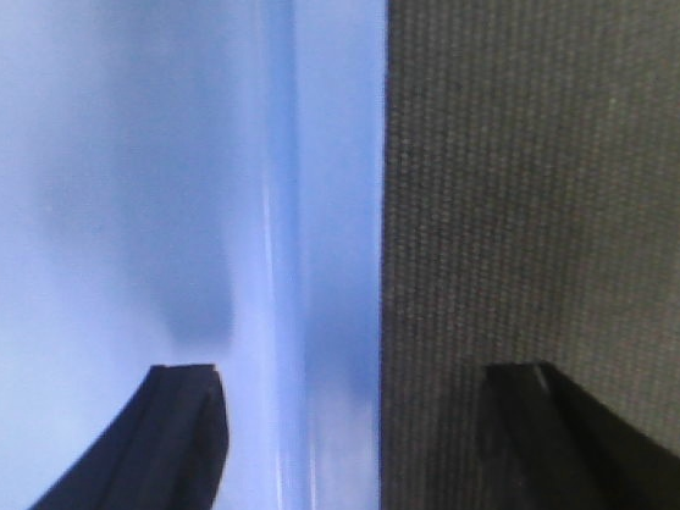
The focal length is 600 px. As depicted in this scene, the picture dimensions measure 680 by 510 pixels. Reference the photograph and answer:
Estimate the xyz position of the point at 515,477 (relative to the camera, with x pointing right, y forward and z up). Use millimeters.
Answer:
(26, 89, -32)

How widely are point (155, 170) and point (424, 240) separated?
0.060 m

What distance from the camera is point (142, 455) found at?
0.087 meters

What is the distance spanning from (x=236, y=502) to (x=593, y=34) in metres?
0.133

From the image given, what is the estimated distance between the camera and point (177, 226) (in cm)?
13.0

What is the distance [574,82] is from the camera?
124 mm

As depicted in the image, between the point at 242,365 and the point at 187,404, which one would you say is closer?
the point at 187,404

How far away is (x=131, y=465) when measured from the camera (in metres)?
0.085

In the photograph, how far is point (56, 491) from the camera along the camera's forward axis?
0.263 feet

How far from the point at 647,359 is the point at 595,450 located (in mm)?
67

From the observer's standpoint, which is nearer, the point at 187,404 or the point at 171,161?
the point at 187,404

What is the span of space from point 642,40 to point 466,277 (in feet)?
0.197

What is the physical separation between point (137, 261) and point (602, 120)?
0.104 metres

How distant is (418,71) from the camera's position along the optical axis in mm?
125

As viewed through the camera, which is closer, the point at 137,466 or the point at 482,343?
the point at 137,466

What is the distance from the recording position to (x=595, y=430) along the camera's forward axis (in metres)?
0.089

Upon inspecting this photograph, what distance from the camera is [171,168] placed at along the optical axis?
4.99 inches

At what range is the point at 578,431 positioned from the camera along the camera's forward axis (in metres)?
0.091

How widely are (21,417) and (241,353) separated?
5.7 centimetres

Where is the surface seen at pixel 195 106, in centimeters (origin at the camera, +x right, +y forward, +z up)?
(-2.9, 12.3, 3.0)

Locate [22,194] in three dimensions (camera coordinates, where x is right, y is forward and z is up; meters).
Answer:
(-0.068, 0.130, 0.013)
